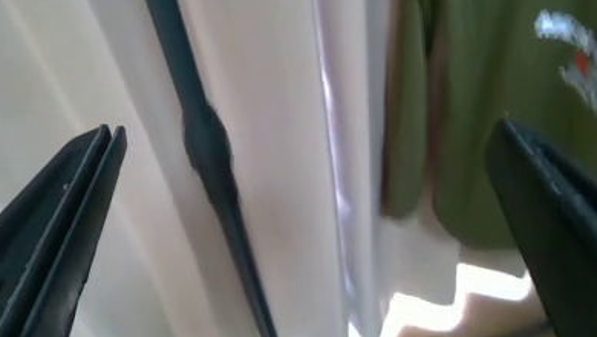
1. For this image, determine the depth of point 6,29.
42 centimeters.
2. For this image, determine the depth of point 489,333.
105 centimeters.
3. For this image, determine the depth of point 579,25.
42 centimeters.
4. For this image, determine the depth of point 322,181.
65 centimeters.
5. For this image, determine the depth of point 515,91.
50 centimeters.
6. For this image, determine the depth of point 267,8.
48 centimeters.
